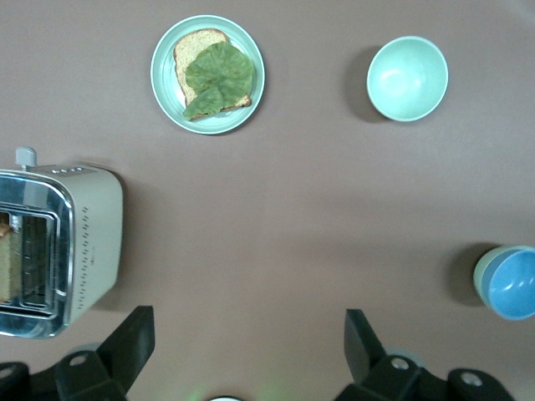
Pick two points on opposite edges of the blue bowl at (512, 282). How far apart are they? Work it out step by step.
Actual span ≈ 13.2 cm
Opposite edges: (503, 246), (503, 317)
Span in pixels = 317 - 246 = 71 px
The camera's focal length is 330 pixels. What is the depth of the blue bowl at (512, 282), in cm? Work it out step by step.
Distance = focal length * actual span / span in pixels = 330 * 13.2 / 71 = 61.4 cm
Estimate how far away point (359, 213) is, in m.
0.63
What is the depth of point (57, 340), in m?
0.68
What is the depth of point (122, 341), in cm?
11.9
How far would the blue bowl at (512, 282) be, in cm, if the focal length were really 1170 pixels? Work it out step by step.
Distance = focal length * actual span / span in pixels = 1170 * 13.2 / 71 = 217.5 cm
